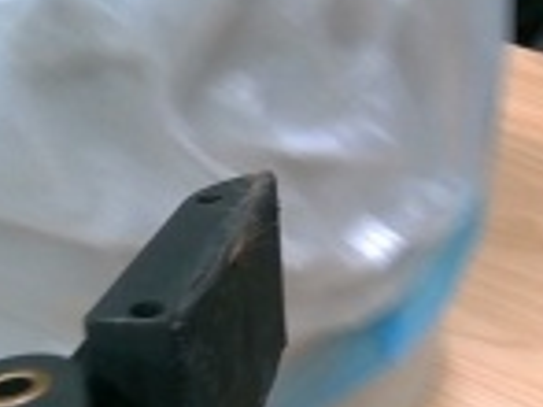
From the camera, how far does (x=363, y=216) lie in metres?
0.206

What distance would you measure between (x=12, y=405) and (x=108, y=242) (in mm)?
94

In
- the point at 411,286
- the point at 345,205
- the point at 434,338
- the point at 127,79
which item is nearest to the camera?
the point at 127,79

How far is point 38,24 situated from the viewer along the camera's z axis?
0.471ft

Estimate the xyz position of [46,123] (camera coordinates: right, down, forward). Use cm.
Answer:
(-3.8, -1.4, 15.1)

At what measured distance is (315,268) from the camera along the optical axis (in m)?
0.199

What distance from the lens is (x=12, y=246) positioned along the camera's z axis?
0.165 meters

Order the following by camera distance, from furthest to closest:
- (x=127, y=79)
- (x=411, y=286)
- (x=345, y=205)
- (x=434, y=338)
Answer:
1. (x=434, y=338)
2. (x=411, y=286)
3. (x=345, y=205)
4. (x=127, y=79)

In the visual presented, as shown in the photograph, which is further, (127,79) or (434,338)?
(434,338)

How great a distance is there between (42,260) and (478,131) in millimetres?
130

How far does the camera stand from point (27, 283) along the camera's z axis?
6.80 inches

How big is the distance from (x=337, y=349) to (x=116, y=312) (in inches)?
6.89

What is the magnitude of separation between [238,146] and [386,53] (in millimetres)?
45

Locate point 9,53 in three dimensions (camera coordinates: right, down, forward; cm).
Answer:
(-4.2, -2.5, 14.4)

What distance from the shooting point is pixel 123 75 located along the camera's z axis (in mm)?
153

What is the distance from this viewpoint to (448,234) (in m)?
0.239

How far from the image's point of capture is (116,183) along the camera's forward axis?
16.1 cm

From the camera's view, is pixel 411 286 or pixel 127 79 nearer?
pixel 127 79

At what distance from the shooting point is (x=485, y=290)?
1.275ft

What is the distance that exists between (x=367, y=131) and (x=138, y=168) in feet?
0.201

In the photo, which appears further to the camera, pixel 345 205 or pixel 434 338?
pixel 434 338

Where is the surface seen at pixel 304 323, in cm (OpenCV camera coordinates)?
(1.0, 3.2, 21.8)
